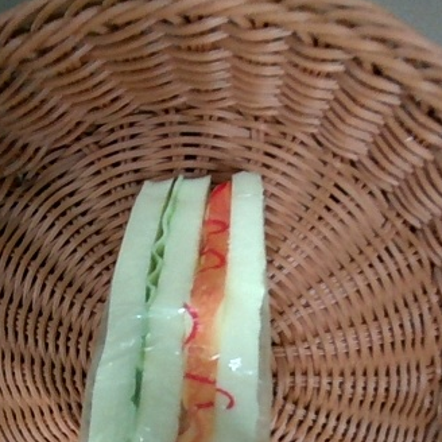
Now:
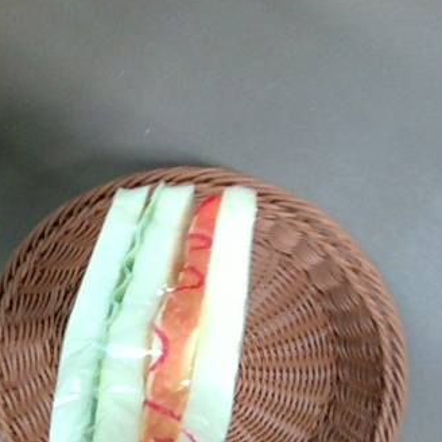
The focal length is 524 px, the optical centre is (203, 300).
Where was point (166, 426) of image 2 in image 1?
moved
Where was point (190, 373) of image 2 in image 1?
moved
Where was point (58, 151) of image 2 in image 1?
out of view
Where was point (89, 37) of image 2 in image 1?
out of view
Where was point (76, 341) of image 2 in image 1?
moved
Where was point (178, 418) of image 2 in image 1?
moved
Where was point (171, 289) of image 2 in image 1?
moved
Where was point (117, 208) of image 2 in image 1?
moved
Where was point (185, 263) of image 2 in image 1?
moved
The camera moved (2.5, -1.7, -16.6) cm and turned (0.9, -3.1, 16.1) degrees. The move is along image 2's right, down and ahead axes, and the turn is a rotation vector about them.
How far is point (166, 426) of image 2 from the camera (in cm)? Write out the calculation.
In image 1: it moved, so can't triangulate
Depth ≈ 13.0 cm
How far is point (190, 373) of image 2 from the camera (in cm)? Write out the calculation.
In image 1: it moved, so can't triangulate
Depth ≈ 13.8 cm
